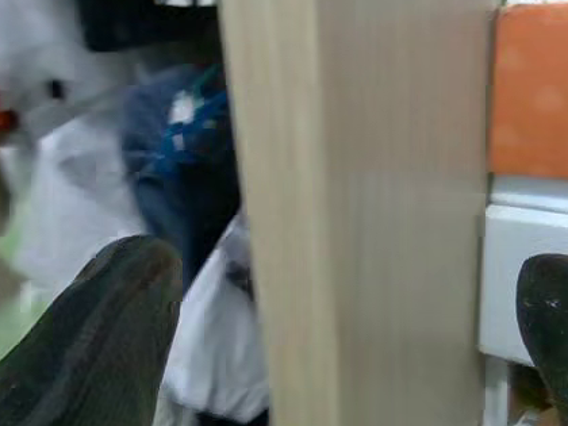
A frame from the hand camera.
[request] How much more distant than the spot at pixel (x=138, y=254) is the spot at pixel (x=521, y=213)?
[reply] 339 millimeters
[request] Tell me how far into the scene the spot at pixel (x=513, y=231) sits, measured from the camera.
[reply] 424 millimeters
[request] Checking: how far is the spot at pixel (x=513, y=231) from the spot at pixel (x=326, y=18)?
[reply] 278 millimeters
